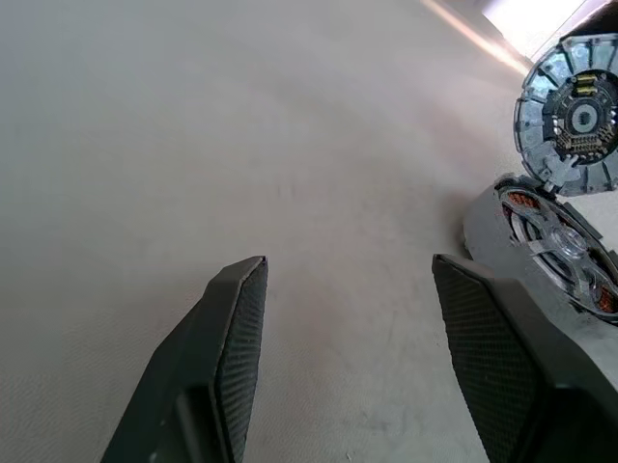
Q: If I'm looking through this camera, how far away is the spot at pixel (352, 348)? Roughly is fine.
A: Approximately 13 cm
Q: Quick one: the spot at pixel (480, 216) nearer the lens than the spot at pixel (237, 221)? Yes or no?
A: No
Q: From the camera's point of view, which is nearer: the spot at pixel (527, 422) or the spot at pixel (607, 146)?
A: The spot at pixel (527, 422)
Q: So how far away from us is the spot at pixel (393, 442) in this picture? Roughly is fine.
A: Approximately 12 cm
Q: Does the spot at pixel (440, 277) sit beyond the 4 cm mark from the camera? Yes or no?
A: Yes
